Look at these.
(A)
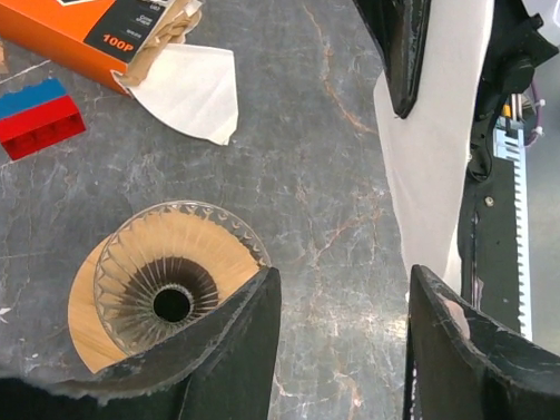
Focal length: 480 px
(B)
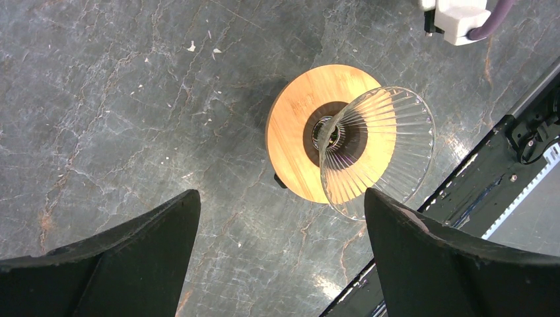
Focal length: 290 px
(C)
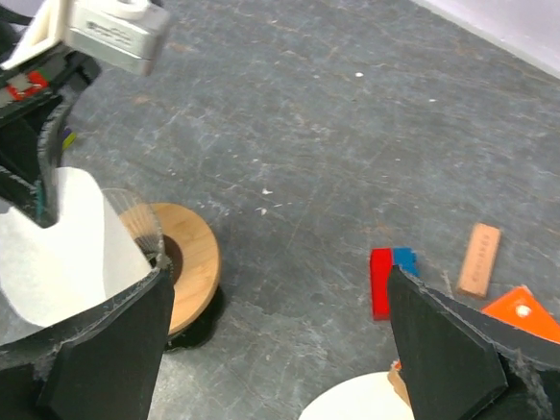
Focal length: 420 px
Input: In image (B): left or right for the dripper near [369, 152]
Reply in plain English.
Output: To line up with the dripper near [369, 152], the gripper must shift right.
